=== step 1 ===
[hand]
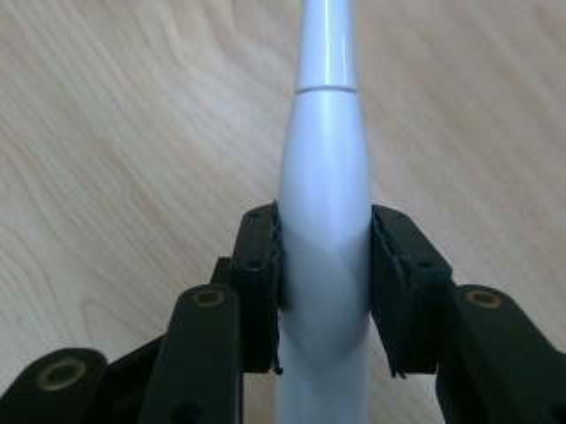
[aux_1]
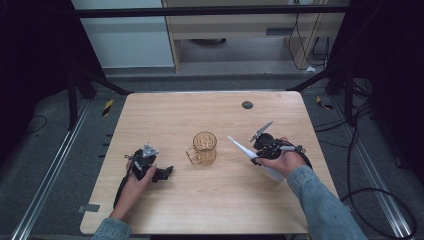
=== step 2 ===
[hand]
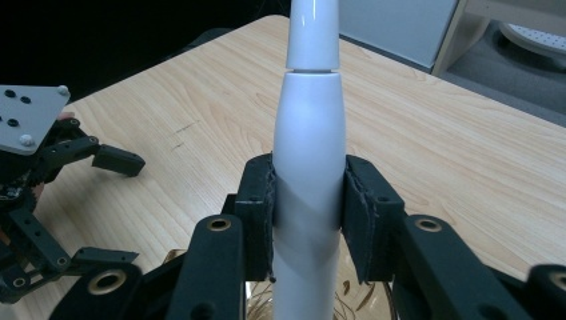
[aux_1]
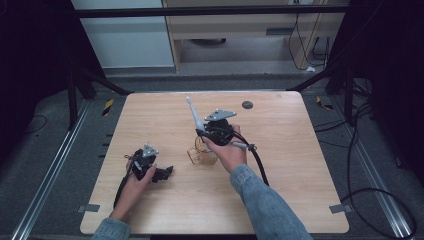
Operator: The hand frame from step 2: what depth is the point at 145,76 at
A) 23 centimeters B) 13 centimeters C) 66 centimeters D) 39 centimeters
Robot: D) 39 centimeters
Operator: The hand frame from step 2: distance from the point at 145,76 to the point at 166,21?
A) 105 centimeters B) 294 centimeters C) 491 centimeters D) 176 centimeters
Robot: A) 105 centimeters
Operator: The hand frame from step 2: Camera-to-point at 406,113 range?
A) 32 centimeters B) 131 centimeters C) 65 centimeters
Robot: A) 32 centimeters
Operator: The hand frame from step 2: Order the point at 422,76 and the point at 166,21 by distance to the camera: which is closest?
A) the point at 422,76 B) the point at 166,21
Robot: A) the point at 422,76
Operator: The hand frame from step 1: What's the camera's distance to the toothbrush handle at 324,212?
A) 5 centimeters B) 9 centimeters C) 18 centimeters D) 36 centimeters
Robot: B) 9 centimeters
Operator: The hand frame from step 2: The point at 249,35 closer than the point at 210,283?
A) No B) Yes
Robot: A) No
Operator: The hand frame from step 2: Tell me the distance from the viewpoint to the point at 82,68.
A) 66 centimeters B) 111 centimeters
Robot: B) 111 centimeters
